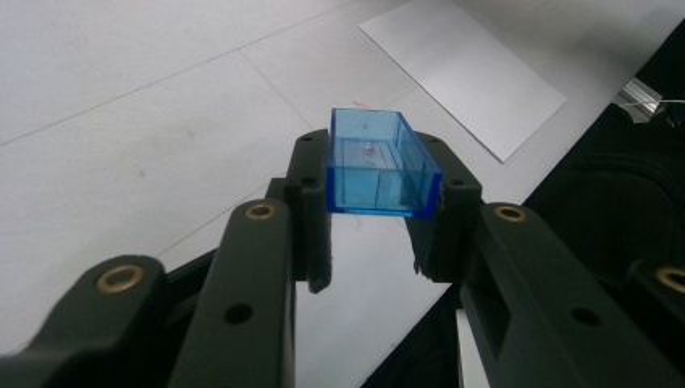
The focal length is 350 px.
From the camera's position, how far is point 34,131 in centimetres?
17.7

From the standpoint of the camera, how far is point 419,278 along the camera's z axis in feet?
0.619

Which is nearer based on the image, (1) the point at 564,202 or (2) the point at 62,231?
(2) the point at 62,231

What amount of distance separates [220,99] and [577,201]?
249mm

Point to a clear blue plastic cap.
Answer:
(380, 167)

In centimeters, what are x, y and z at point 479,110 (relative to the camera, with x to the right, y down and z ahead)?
(10.1, -6.1, 25.6)

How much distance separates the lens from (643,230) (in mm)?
224

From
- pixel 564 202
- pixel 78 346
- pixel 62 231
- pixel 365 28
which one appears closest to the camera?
pixel 78 346

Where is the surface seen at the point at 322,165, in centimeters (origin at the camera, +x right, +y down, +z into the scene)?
(-0.5, -0.8, 9.6)

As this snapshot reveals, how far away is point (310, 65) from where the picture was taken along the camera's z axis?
239 mm

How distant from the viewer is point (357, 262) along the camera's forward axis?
185 millimetres

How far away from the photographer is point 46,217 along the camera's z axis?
0.160 metres

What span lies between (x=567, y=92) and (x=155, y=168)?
0.314 m

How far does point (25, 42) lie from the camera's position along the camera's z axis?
19.8 cm

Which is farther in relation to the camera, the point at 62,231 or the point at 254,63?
the point at 254,63

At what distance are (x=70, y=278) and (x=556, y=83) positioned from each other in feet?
1.166

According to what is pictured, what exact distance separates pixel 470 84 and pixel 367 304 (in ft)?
0.613

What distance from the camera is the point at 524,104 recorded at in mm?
270
